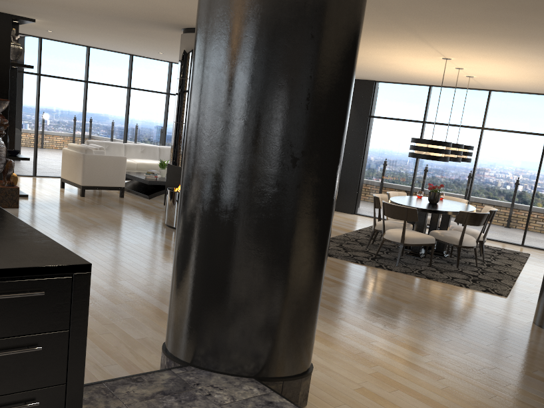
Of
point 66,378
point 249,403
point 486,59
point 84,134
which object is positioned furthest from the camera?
point 84,134

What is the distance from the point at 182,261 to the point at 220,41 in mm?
1194

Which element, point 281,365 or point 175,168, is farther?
point 175,168

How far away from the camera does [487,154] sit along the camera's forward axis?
11.3 m

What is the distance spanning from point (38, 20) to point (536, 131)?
8616 mm

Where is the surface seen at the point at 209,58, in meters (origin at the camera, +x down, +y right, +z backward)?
(-0.75, -0.33, -3.10)

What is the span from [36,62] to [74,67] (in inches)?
31.0

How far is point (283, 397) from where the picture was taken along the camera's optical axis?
301 cm

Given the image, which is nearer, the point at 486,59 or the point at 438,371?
the point at 438,371

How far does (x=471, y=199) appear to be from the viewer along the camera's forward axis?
11430mm

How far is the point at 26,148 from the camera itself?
1185 centimetres

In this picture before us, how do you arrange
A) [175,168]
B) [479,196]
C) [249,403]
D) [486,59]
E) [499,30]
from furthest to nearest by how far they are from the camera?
[479,196]
[175,168]
[486,59]
[499,30]
[249,403]

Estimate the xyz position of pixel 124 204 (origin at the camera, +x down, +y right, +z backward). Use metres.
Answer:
(0.00, -2.53, -10.01)

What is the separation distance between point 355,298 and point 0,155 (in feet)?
17.9

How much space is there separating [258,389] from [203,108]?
1523 millimetres

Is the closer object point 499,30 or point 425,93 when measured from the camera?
point 499,30

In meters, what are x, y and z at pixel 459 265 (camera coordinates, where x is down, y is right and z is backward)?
(0.87, 2.64, -8.33)

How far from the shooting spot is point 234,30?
9.90 ft

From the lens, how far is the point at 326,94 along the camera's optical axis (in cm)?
307

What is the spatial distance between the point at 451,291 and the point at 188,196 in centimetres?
450

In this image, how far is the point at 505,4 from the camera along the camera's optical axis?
4796 millimetres

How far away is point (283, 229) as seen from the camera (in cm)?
312

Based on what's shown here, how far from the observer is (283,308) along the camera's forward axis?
3188 millimetres
